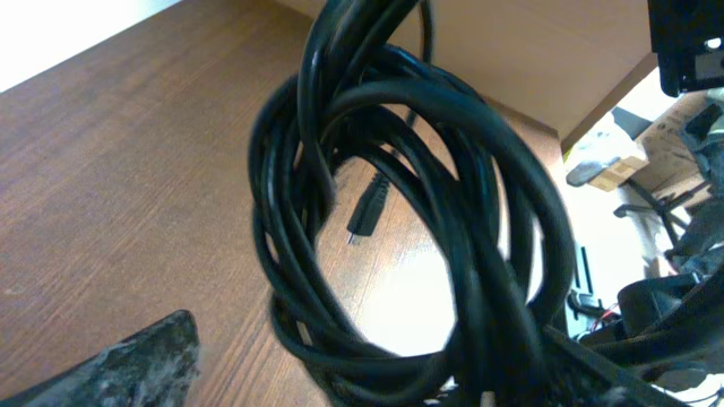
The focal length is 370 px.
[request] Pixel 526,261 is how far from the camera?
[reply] 0.088 m
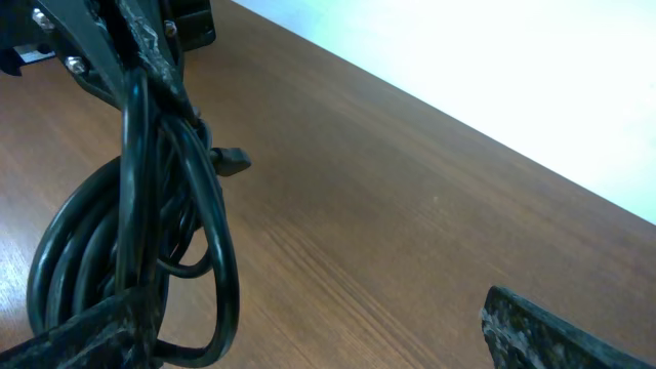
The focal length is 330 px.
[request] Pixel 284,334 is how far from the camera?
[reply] 0.378 m
